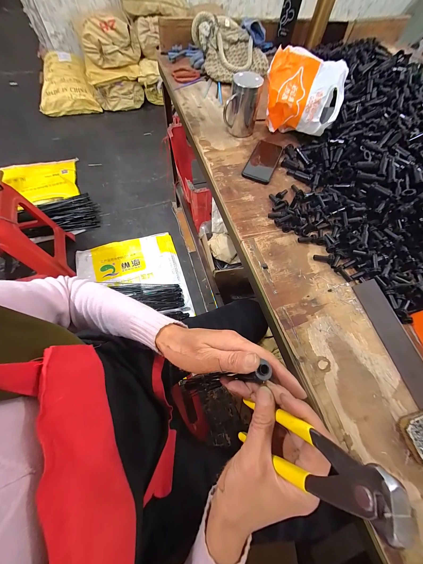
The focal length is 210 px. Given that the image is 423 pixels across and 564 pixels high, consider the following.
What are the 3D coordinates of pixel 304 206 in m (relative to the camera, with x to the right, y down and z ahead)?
(0.224, -0.181, 0.503)

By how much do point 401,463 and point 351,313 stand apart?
223 mm

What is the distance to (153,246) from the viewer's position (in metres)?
1.277

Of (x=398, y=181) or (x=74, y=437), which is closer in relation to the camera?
(x=74, y=437)

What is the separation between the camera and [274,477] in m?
0.173

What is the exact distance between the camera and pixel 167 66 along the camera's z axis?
29.80 inches

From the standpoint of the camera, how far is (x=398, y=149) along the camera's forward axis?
532mm

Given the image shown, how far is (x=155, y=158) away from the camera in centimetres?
154.7

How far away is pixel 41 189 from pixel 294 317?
5.849 feet

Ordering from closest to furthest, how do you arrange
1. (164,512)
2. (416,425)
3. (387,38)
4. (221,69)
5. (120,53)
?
(416,425) < (164,512) < (221,69) < (387,38) < (120,53)

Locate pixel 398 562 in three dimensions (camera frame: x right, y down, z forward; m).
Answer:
(0.227, 0.340, 0.254)

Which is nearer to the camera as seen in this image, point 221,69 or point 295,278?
point 295,278

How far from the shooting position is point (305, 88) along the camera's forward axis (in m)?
0.527

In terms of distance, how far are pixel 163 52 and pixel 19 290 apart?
105.0 cm

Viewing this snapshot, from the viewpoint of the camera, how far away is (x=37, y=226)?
3.835 ft

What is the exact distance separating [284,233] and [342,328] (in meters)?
0.226

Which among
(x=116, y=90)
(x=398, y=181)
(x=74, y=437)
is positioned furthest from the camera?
(x=116, y=90)

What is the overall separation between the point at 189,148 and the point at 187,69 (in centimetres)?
33.1

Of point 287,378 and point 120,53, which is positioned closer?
point 287,378

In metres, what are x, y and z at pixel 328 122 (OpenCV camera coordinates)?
(0.294, -0.401, 0.525)

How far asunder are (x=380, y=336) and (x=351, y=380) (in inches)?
4.10

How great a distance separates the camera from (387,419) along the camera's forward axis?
1.067 feet

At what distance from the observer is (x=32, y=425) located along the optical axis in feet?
0.583
